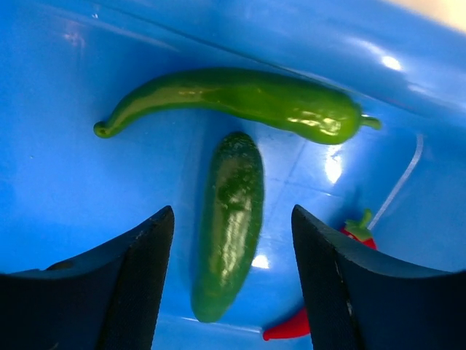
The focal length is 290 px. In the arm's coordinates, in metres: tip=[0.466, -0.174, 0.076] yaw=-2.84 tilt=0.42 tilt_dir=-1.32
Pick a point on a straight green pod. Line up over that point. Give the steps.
Straight green pod: pixel (229, 219)
Where the gripper would land: (228, 183)
Offset right in the picture ≈ 0.000 m
Offset up in the picture ≈ -0.024 m
Picture right, in the arm's axes = (cos(yaw), sin(yaw)) = (cos(-2.84), sin(-2.84)) = (-0.955, -0.297)
Picture up, in the arm's axes = (-sin(yaw), cos(yaw)) = (0.297, -0.955)
Move = offset right * picture right + offset up * picture up = 0.000 * (-0.955, -0.297) + (-0.024) * (0.297, -0.955) = (-0.007, 0.023) m
Target = tip + move = (0.466, -0.174) + (-0.007, 0.023) = (0.459, -0.151) m
Length of the move = sqrt((-0.007)^2 + 0.023^2) = 0.024 m
Lined up before moving (within 0.02 m)? 0.024 >= 0.02, so no
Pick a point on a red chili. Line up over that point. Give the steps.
Red chili: pixel (291, 329)
Where the gripper would land: (228, 183)
Offset right in the picture ≈ 0.060 m
Offset up in the picture ≈ -0.181 m
Picture right, in the arm's axes = (cos(yaw), sin(yaw)) = (cos(-2.84), sin(-2.84)) = (-0.955, -0.297)
Picture up, in the arm's axes = (-sin(yaw), cos(yaw)) = (0.297, -0.955)
Move = offset right * picture right + offset up * picture up = 0.060 * (-0.955, -0.297) + (-0.181) * (0.297, -0.955) = (-0.111, 0.155) m
Target = tip + move = (0.466, -0.174) + (-0.111, 0.155) = (0.355, -0.019) m
Length of the move = sqrt((-0.111)^2 + 0.155^2) = 0.191 m
Lined up before moving (within 0.02 m)? 0.191 >= 0.02, so no
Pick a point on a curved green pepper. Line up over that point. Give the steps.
Curved green pepper: pixel (240, 98)
Where the gripper would land: (228, 183)
Offset right in the picture ≈ 0.008 m
Offset up in the picture ≈ 0.048 m
Picture right, in the arm's axes = (cos(yaw), sin(yaw)) = (cos(-2.84), sin(-2.84)) = (-0.955, -0.297)
Picture up, in the arm's axes = (-sin(yaw), cos(yaw)) = (0.297, -0.955)
Move = offset right * picture right + offset up * picture up = 0.008 * (-0.955, -0.297) + 0.048 * (0.297, -0.955) = (0.007, -0.048) m
Target = tip + move = (0.466, -0.174) + (0.007, -0.048) = (0.473, -0.222) m
Length of the move = sqrt(0.007^2 + (-0.048)^2) = 0.049 m
Lined up before moving (within 0.02 m)? 0.049 >= 0.02, so no
